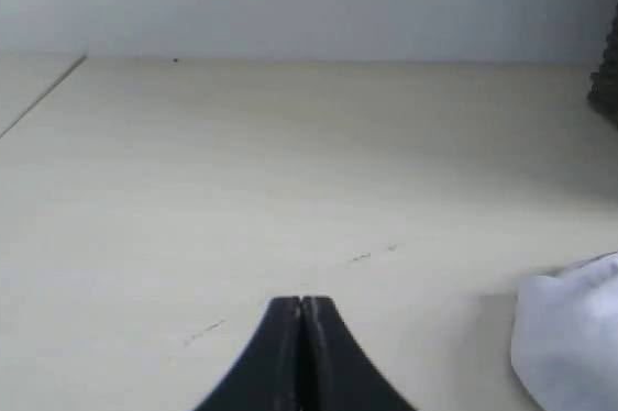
Operator: For the white T-shirt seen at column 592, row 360, what's the left/right correction for the gripper?
a) 6.2 in right
b) 6.2 in left
Robot: a
Operator: Estimate how far from the lens the white T-shirt is.
a) 46.7 in
b) 11.7 in
c) 23.4 in
Robot: b
